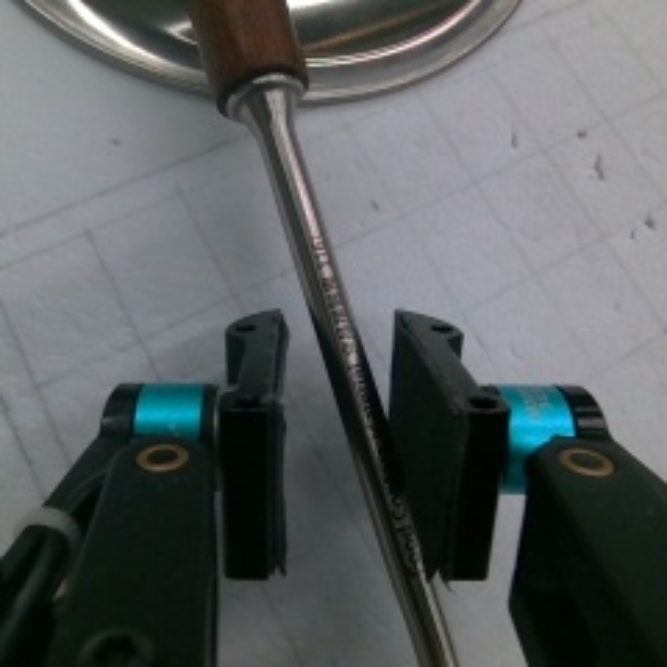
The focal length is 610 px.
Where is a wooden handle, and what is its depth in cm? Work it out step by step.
Position in the image: (245, 34)
Opposite edges: (204, 58), (292, 31)
Span in pixels = sqrt((292 - 204)^2 + (58 - 31)^2) = 92 px
Actual span ≈ 1.6 cm
Depth = focal length * actual span / span in pixels = 610 * 1.6 / 92 = 10.6 cm
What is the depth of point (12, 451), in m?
0.105
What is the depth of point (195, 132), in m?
0.127
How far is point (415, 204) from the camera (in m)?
0.129
